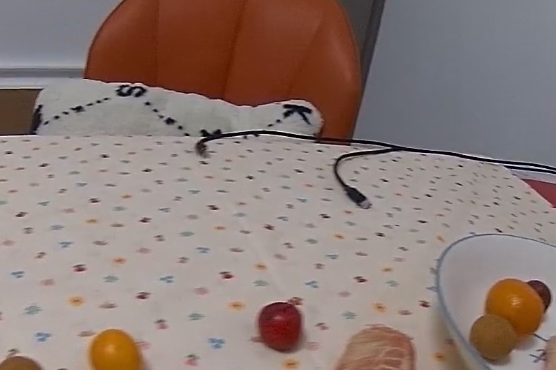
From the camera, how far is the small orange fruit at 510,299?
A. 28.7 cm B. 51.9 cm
A

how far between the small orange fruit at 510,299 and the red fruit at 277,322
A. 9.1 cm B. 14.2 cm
B

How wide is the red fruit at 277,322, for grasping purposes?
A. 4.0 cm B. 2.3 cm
B

